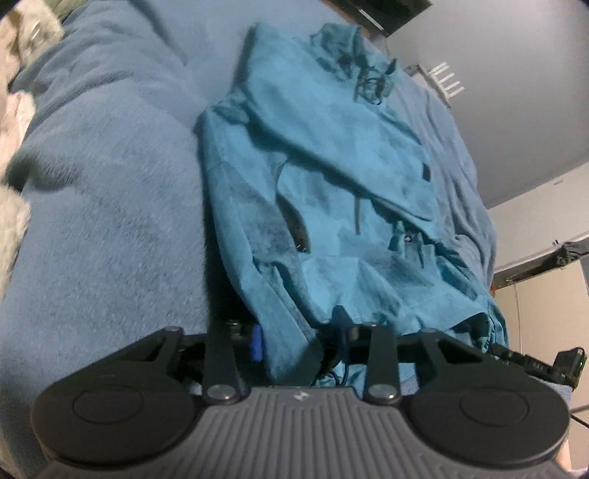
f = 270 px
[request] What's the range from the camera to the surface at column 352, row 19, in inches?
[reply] around 54.1 inches
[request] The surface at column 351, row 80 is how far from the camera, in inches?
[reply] around 23.4 inches
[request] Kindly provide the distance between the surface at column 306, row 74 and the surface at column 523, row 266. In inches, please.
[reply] around 88.9 inches
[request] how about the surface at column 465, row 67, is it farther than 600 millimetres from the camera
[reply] yes
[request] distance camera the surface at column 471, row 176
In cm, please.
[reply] around 98.6 centimetres
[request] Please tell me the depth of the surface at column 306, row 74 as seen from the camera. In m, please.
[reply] around 0.489 metres
